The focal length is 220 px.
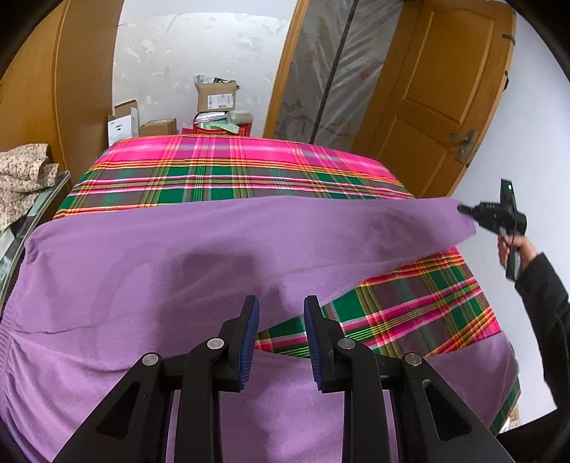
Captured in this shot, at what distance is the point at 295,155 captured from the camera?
476 millimetres

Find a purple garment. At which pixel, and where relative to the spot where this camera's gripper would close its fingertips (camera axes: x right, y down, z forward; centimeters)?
(150,256), offset (-14.2, -2.3, 7.3)

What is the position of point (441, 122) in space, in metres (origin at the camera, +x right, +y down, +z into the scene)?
(0.836, -0.648, 0.801)

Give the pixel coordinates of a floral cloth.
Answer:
(24, 171)

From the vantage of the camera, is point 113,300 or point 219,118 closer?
point 113,300

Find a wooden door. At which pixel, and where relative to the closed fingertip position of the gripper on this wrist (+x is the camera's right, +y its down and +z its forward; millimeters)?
[438, 96], offset (855, -859, 644)

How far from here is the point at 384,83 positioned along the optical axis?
3.925ft

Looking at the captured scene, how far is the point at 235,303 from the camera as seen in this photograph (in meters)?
0.194

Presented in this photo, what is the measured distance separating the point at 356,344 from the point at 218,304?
0.144 metres

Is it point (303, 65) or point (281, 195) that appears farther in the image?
point (303, 65)

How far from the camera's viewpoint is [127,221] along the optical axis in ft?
0.732

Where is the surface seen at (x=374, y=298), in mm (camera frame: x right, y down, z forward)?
(109, 65, 245)

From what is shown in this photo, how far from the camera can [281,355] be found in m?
0.171

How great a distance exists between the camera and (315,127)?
1.545 meters

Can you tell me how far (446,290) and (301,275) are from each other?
0.259 metres

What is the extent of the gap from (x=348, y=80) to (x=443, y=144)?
3.011 ft

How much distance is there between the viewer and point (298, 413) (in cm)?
13.9

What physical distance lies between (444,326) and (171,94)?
141.7 cm

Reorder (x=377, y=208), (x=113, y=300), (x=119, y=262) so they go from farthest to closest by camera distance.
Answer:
(x=377, y=208)
(x=119, y=262)
(x=113, y=300)

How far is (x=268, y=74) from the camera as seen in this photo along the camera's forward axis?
95.0cm
